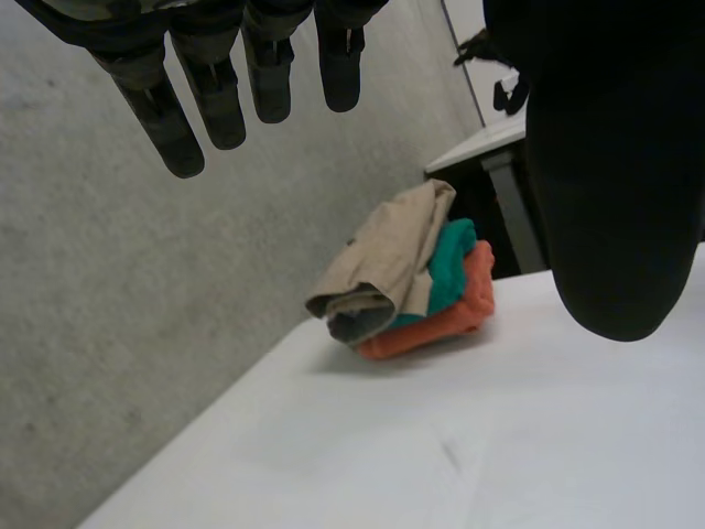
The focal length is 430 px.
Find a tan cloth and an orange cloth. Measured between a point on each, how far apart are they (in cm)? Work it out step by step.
Tan cloth: at (378, 280), depth ≈ 52.6 cm
Orange cloth: at (466, 314), depth ≈ 56.4 cm
Gap in the image plane ≈ 12.6 cm
Depth gap = 56.4 − 52.6 = 3.8 cm
Total distance = √(gap in the image plane² + depth gap²) = √(12.6² + 3.8²) = 13.2 cm
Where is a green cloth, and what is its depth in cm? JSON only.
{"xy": [456, 241], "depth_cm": 58.6}
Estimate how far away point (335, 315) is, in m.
0.626
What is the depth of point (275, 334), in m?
0.957
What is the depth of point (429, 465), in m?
0.421
